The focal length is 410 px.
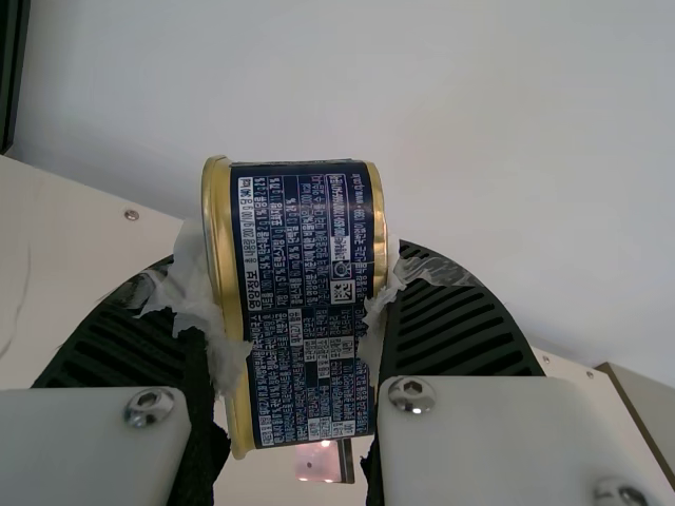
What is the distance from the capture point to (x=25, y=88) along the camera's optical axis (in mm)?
379

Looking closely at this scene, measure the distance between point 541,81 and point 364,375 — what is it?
1.304 ft

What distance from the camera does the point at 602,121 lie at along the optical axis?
429 mm

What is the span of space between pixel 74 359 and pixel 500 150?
0.456 meters

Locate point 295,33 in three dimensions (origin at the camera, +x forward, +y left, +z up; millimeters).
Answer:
(371, 38, 194)

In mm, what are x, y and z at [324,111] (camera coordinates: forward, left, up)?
(421, 14, 139)

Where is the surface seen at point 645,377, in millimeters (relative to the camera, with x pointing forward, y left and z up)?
(839, -636, -271)

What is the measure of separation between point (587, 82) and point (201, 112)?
1.263ft

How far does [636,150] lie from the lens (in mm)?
452

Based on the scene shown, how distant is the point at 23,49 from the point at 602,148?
0.578 metres

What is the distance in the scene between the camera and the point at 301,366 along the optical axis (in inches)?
4.49

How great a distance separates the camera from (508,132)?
43.7cm

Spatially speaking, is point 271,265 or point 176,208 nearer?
point 271,265

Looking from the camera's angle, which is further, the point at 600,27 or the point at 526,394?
the point at 600,27

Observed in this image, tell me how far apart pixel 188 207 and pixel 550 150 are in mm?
418

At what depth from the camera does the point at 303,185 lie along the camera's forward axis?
10.6 cm

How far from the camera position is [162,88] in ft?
1.288

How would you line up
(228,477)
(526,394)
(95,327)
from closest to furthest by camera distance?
(526,394), (95,327), (228,477)

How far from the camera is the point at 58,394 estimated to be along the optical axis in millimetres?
69

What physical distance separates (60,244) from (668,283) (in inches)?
30.41

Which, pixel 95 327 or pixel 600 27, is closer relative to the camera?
pixel 95 327

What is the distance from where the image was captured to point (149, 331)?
91 millimetres

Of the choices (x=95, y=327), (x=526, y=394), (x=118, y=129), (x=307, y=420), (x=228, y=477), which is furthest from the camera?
(x=118, y=129)
